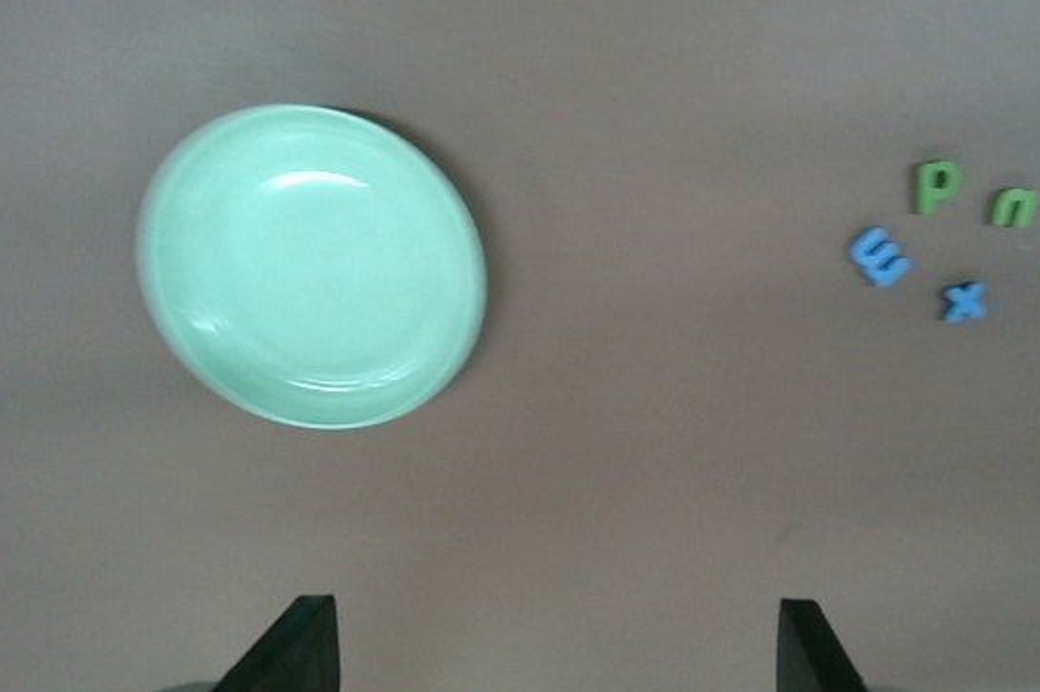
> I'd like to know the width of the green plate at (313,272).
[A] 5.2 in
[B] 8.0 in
B
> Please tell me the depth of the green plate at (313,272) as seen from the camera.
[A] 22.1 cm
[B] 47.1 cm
B
